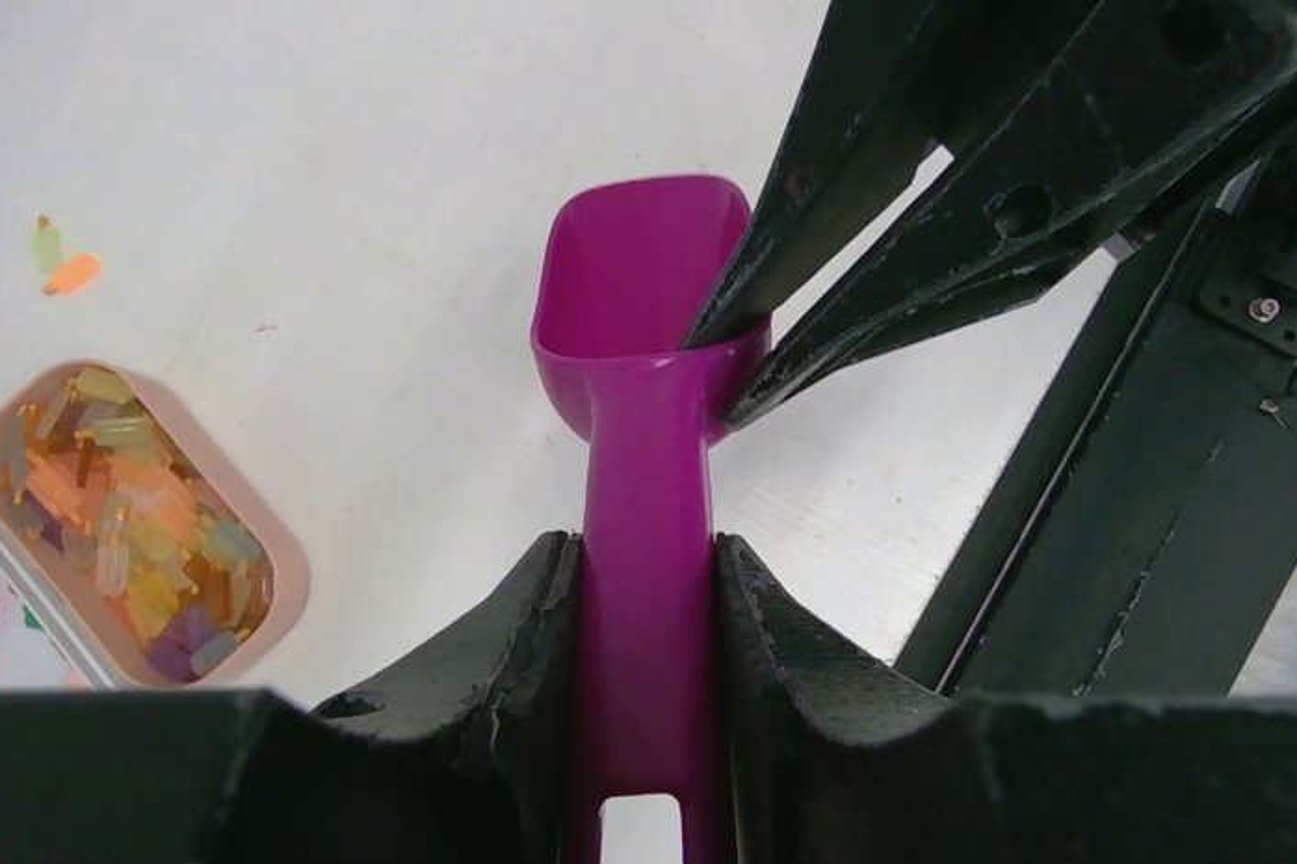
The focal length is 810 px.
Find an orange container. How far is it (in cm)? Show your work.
Pixel: (101, 621)
Endpoints: (19, 393), (246, 666)
Size in pixels = sqrt((246 - 19)^2 + (666 - 393)^2) = 355 px
Physical size: about 19.5 cm
Depth = focal length * physical size / size in pixels = 810 * 19.5 / 355 = 44.5 cm
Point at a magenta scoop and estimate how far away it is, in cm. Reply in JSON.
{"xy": [647, 233], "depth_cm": 22.8}
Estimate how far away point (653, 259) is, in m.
0.23
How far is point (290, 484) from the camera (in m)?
0.47
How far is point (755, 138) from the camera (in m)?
0.48
